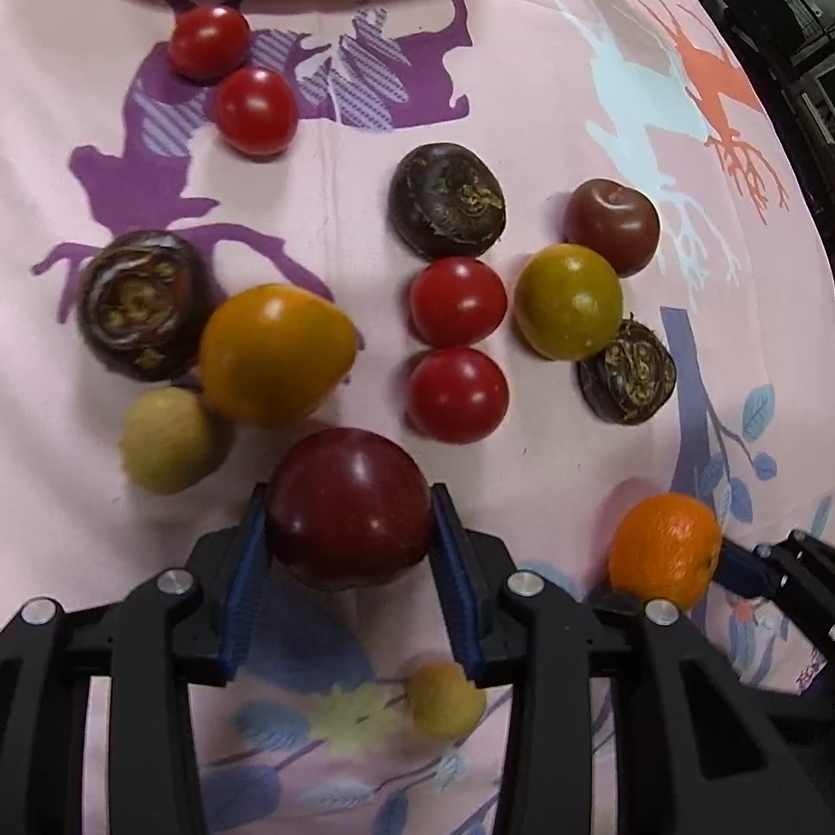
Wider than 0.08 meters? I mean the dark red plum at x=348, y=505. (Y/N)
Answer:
N
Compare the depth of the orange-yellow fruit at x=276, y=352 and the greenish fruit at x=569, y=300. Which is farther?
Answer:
the greenish fruit
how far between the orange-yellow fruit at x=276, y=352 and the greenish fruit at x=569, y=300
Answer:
approximately 0.091 meters
